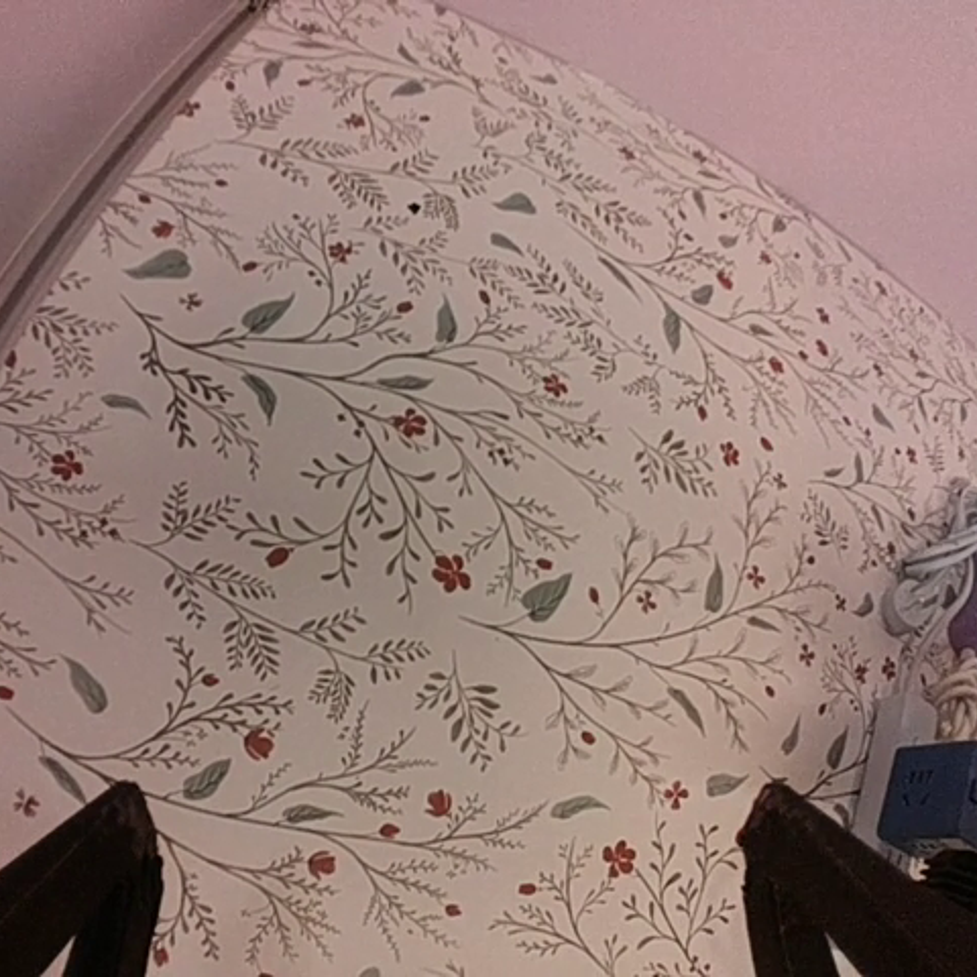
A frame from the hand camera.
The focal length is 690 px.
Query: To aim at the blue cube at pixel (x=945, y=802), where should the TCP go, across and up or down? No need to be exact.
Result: Right by 11 inches; down by 8 inches.
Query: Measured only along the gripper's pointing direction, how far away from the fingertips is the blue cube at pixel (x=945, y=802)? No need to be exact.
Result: 5 inches.
